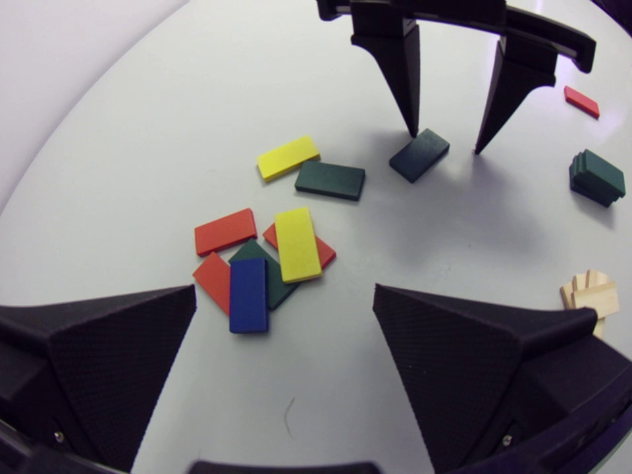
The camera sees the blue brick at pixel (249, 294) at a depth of 16 centimetres.
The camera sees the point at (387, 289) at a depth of 10 centimetres.
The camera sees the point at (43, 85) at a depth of 30 centimetres.
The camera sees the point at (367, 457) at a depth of 12 centimetres.
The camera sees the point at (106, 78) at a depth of 37 centimetres.
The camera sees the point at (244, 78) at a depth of 26 centimetres.
